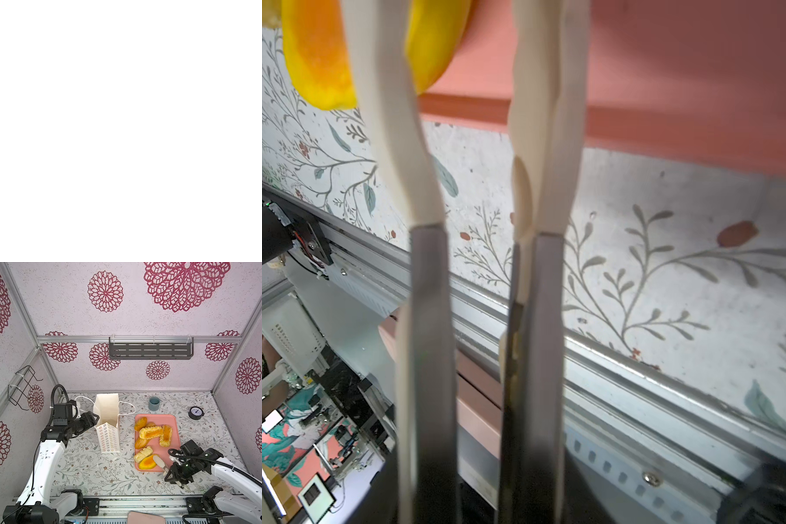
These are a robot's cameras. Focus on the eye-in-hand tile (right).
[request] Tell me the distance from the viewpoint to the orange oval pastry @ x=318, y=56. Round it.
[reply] 9 cm
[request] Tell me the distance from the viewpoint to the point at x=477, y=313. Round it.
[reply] 22 cm
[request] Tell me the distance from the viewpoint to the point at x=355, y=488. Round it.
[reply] 6 cm
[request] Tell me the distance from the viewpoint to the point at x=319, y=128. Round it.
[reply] 21 cm
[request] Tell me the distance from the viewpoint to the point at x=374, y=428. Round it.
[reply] 306 cm
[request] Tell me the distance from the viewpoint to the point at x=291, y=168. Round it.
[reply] 28 cm
